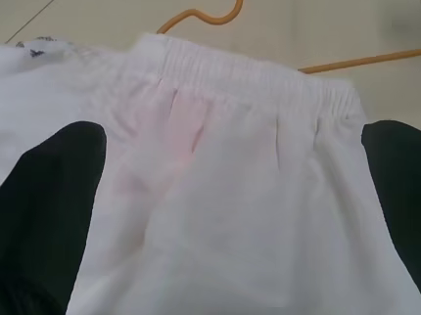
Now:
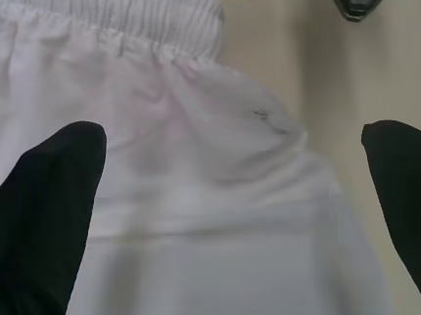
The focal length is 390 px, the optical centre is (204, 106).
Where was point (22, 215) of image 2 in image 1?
on the gripper
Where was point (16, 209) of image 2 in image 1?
on the gripper
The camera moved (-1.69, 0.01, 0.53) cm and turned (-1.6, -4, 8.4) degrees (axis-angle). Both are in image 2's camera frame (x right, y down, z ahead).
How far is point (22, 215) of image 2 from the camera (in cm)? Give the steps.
In image 1: it moves with the camera, so can't triangulate
Depth by eye ≈ 6.2 cm
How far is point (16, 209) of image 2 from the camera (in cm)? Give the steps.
In image 1: it moves with the camera, so can't triangulate
Depth by eye ≈ 6.2 cm
